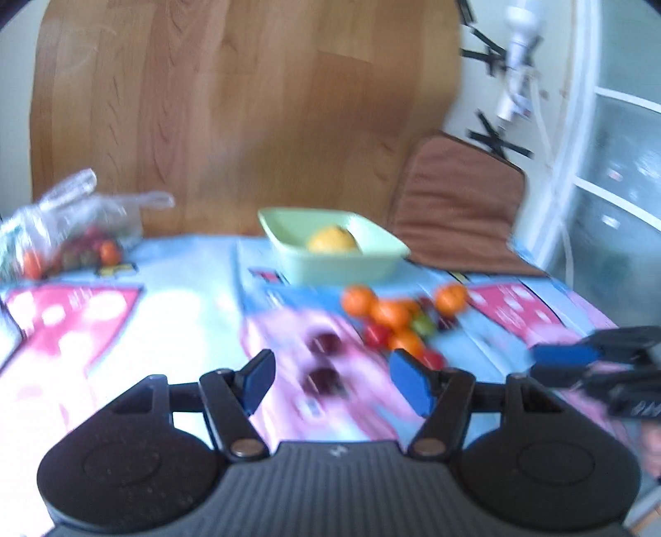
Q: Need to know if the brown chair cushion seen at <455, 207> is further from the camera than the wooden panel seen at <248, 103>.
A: Yes
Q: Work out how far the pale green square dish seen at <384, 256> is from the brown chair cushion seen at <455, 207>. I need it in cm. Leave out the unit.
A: 32
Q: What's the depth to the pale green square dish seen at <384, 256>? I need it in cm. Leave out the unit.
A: 35
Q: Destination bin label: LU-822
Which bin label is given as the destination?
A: The destination bin label is LU-822.
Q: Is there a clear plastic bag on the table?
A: Yes, there is.
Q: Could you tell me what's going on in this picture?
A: A black gripper is held over a table with a colourful blue and pink cover, where there is a pile of small fruit-like items, a pale green dish holding something yellow, and a clear plastic bag with more items inside.
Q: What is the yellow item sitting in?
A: A pale green dish.
